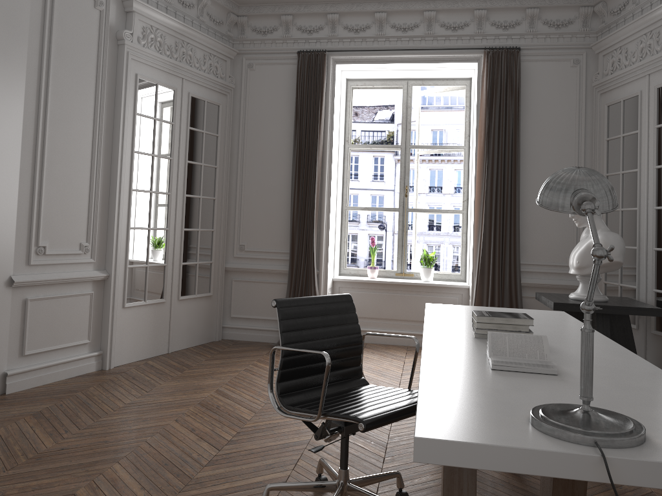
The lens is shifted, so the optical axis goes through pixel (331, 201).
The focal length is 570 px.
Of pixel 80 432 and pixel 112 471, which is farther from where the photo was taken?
pixel 80 432

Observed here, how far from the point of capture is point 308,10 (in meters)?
6.12

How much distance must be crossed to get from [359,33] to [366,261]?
14.4 feet

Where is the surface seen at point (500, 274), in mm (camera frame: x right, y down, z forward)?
(1652, 706, 5561)

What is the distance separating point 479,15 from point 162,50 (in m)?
3.15

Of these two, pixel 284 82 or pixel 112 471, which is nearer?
pixel 112 471

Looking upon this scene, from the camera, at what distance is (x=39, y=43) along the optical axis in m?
4.18

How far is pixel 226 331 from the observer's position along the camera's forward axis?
243 inches

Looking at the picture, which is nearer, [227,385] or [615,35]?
[227,385]

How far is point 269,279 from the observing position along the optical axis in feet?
20.2

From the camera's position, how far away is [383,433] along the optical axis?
3476 mm

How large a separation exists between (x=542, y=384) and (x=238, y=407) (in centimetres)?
253

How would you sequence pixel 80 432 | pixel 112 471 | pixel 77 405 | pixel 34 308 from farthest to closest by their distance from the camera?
pixel 34 308, pixel 77 405, pixel 80 432, pixel 112 471

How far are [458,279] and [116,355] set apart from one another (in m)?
3.65

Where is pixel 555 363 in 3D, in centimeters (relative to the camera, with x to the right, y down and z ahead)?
(80, 58, 203)

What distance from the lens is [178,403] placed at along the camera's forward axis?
3907 mm

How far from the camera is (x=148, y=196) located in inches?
202

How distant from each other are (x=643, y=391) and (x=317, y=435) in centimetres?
119

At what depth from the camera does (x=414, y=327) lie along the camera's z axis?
6.19 meters

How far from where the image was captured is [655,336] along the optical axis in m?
4.58

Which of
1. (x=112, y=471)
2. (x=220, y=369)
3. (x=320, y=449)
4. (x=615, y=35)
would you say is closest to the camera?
(x=320, y=449)

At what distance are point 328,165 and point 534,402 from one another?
4.56 metres

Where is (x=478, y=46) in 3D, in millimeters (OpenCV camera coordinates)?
(1520, -1594, 5878)
